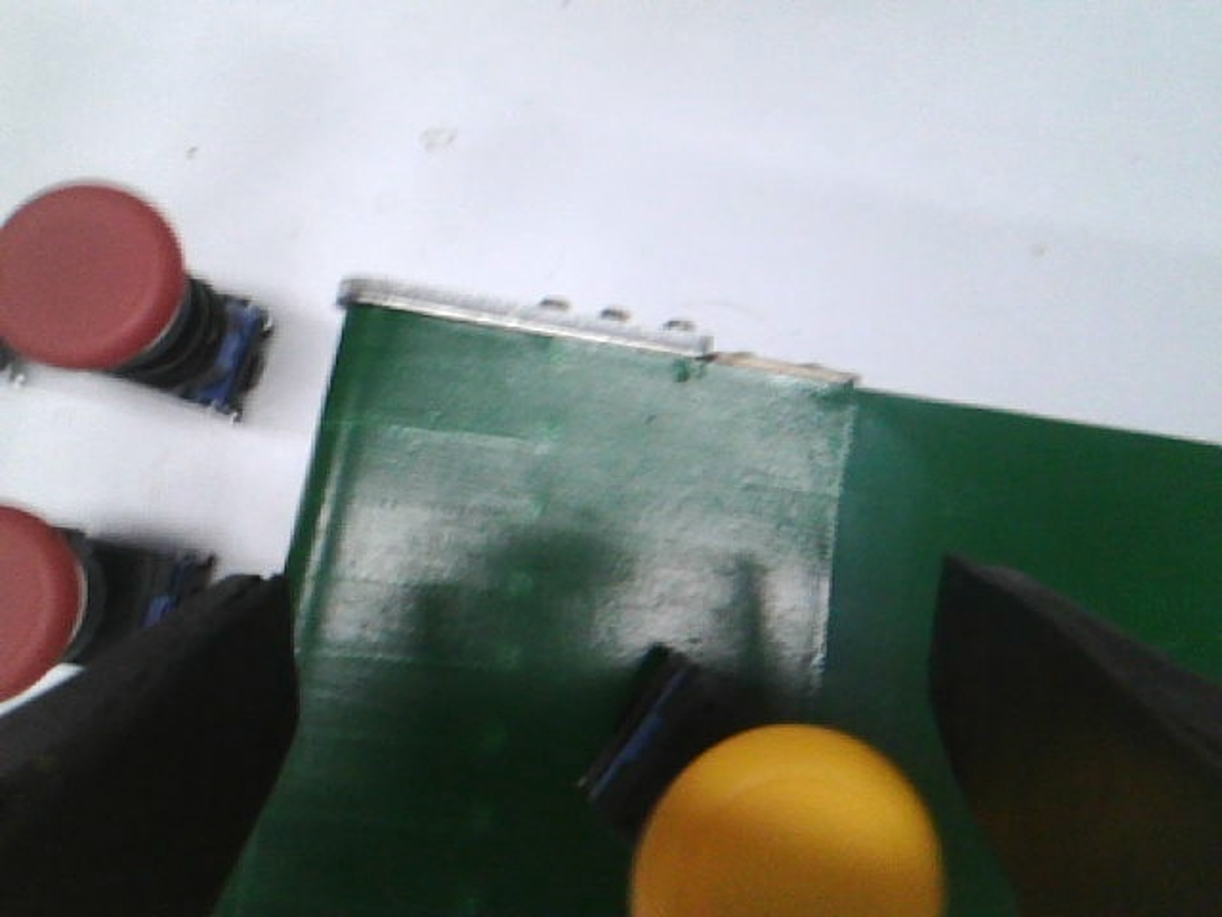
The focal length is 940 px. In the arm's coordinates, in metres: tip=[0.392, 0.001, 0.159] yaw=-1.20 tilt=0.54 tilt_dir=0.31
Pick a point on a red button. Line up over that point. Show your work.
Red button: at (90, 258)
Spot straight below the gripper: (584, 651)
Error right in the image ≈ -0.102 m
Error up in the image ≈ 0.075 m
Image right, in the arm's axes = (cos(yaw), sin(yaw)) = (cos(-1.20), sin(-1.20)) = (0.362, -0.932)
Image up, in the arm's axes = (-sin(yaw), cos(yaw)) = (0.932, 0.362)
Move = error right · image right + error up · image up = -0.102 · (0.362, -0.932) + 0.075 · (0.932, 0.362) = (0.033, 0.122) m
Goal = tip + move = (0.392, 0.001) + (0.033, 0.122) = (0.425, 0.123) m
Length of the move = √(0.033² + 0.122²) = 0.126 m
Lined up before moving (within 0.02 m)? 0.126 ≥ 0.02, so no
